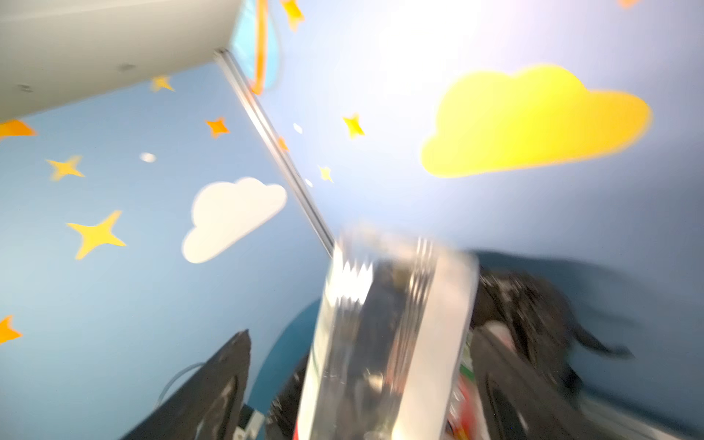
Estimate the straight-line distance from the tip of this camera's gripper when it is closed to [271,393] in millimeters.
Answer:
829

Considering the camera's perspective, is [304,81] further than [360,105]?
Yes

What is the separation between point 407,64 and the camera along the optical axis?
1.144 ft

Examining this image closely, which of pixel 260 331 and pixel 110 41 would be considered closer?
pixel 110 41

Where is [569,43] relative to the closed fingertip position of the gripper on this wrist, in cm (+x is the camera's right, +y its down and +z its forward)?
(20.5, -19.0, 13.9)

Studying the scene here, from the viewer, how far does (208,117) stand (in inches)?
26.53

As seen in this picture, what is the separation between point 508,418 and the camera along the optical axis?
2.89 inches

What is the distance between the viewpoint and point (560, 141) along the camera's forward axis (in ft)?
0.913

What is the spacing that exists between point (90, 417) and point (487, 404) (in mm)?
822

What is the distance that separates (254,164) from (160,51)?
31.0 cm

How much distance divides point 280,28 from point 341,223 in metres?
0.471

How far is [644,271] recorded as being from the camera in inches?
11.47

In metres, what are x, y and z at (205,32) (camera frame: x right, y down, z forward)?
(-0.335, -0.357, 0.557)

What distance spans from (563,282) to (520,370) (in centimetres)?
40.1

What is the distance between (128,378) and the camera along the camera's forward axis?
0.556 meters

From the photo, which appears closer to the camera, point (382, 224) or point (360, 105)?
point (360, 105)

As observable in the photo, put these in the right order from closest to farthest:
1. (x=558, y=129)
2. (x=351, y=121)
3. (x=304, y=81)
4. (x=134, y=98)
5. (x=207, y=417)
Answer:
(x=207, y=417) → (x=558, y=129) → (x=351, y=121) → (x=304, y=81) → (x=134, y=98)

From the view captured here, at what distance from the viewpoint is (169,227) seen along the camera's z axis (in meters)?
0.612

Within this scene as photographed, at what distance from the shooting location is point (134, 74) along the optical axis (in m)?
0.558

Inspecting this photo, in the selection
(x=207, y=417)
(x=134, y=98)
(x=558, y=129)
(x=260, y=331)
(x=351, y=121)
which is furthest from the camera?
(x=260, y=331)

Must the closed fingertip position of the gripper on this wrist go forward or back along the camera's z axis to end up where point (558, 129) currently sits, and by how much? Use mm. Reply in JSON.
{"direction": "forward", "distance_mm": 179}

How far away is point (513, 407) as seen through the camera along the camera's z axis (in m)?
0.070

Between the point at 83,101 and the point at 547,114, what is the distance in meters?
0.858

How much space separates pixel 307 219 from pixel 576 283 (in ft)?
2.209

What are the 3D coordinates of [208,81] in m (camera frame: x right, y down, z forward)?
(-0.401, -0.310, 0.678)

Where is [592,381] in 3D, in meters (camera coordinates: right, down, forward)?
(0.409, 0.289, 0.426)

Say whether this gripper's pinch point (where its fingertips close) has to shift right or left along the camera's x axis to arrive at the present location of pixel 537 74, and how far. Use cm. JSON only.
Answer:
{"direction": "right", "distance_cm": 19.4}
